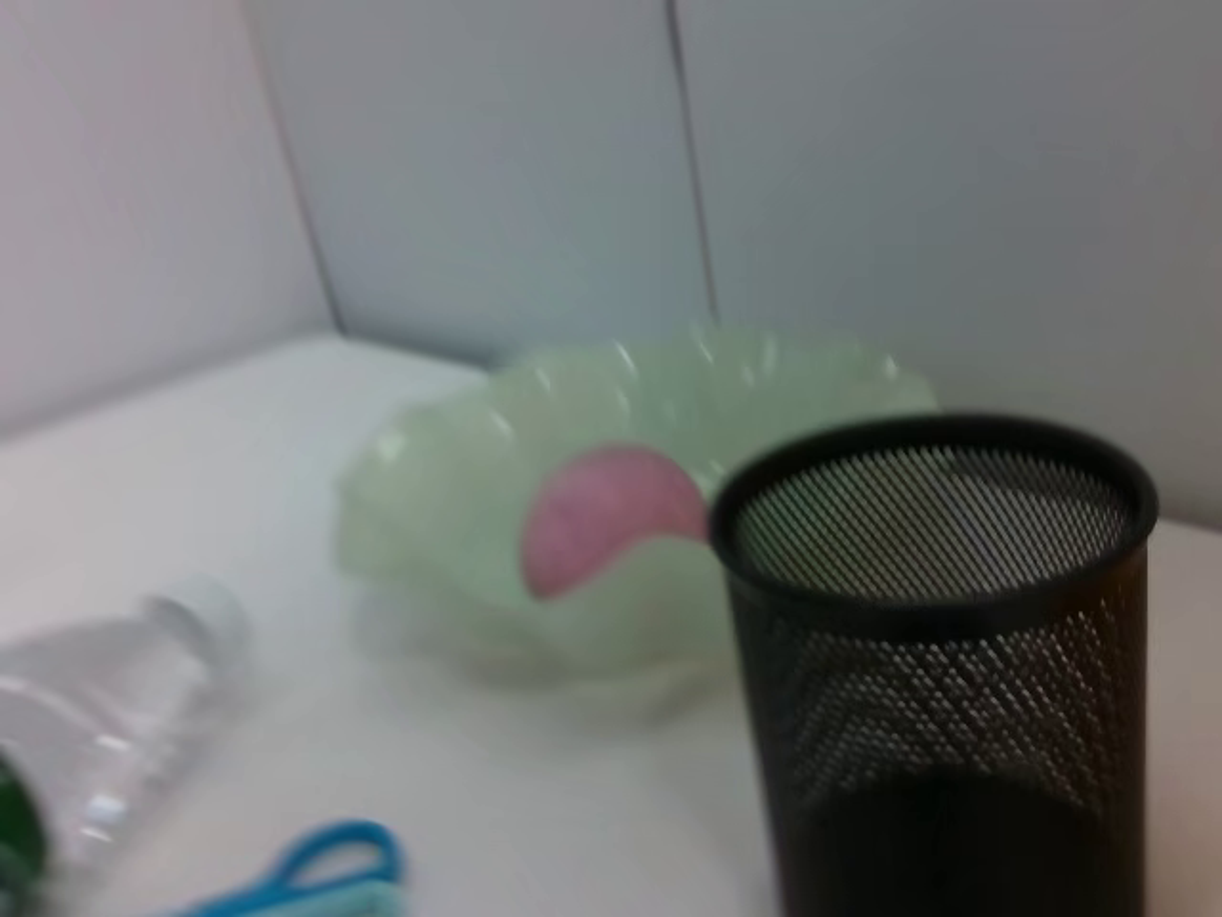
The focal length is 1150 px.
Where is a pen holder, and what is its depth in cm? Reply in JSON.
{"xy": [934, 650], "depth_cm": 19.4}
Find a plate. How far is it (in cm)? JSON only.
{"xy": [442, 514], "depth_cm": 45.1}
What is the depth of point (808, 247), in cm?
49.5
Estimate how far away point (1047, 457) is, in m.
0.242
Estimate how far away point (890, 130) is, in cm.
44.0
